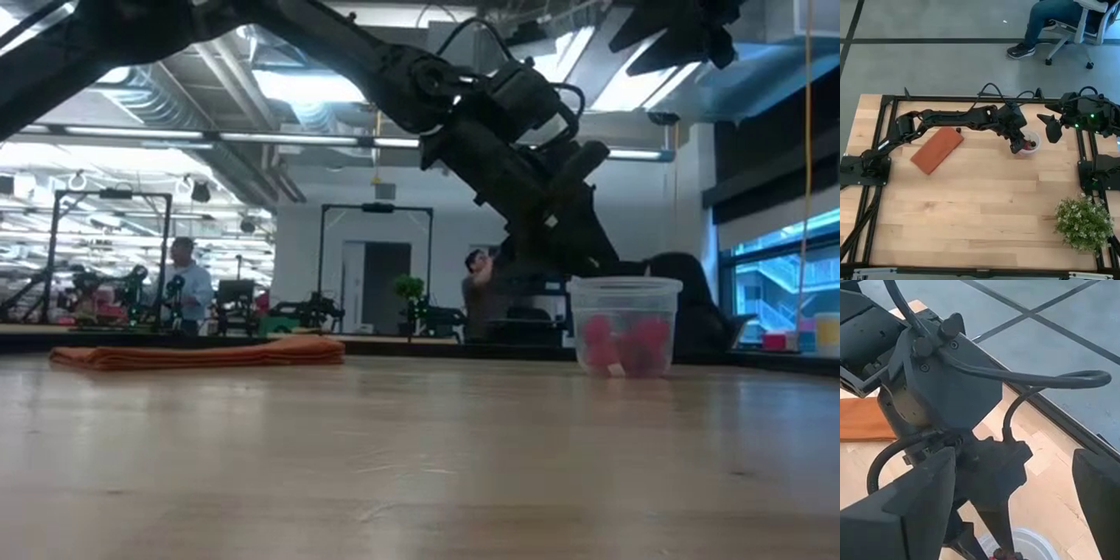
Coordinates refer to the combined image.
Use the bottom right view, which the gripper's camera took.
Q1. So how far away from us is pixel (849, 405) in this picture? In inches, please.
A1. 23.2 inches or so.

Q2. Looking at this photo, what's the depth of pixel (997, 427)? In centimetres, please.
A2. I'd estimate 51.7 centimetres.

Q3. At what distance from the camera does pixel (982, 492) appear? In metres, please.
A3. About 0.206 metres from the camera.

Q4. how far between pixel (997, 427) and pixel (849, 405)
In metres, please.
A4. Straight line: 0.321 metres.

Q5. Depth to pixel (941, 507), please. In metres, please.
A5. Its depth is about 0.086 metres.

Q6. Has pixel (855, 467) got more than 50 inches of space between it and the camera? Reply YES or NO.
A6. NO

